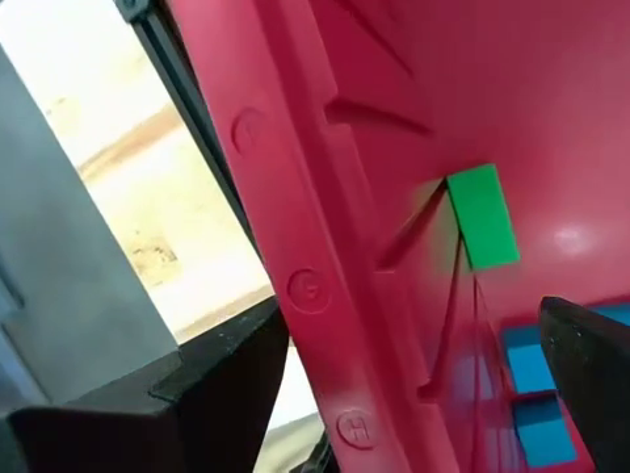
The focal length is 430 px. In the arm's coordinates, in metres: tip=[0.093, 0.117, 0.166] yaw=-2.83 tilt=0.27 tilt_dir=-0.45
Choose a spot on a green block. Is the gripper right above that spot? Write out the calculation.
Green block: at (481, 216)
Where the gripper would land: (445, 225)
Error right in the image ≈ 0.022 m
Error up in the image ≈ 0.008 m
Image right, in the arm's axes = (cos(yaw), sin(yaw)) = (cos(-2.83), sin(-2.83)) = (-0.952, -0.307)
Image up, in the arm's axes = (-sin(yaw), cos(yaw)) = (0.307, -0.952)
Move = error right × image right + error up × image up = 0.022 × (-0.952, -0.307) + 0.008 × (0.307, -0.952) = (-0.018, -0.014) m
Goal = tip + move = (0.093, 0.117) + (-0.018, -0.014) = (0.075, 0.103) m
Length of the move = √((-0.018)² + (-0.014)²) = 0.023 m
Lined up (within 0.02 m)? 0.023 ≥ 0.02, so no
